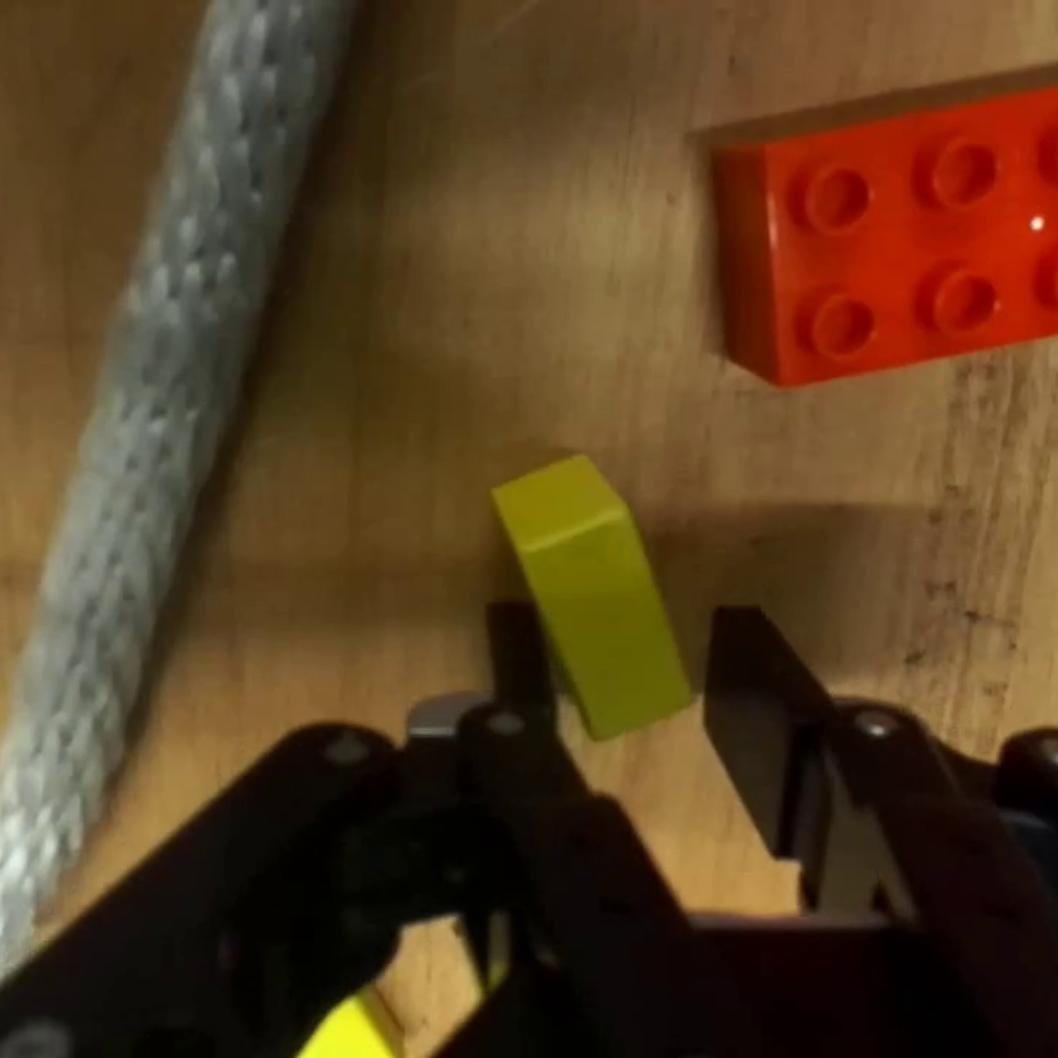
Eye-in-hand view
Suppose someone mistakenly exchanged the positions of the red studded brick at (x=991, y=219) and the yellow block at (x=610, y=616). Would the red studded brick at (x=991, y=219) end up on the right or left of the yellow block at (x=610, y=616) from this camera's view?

Left.

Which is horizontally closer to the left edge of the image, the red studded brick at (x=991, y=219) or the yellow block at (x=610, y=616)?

The yellow block.

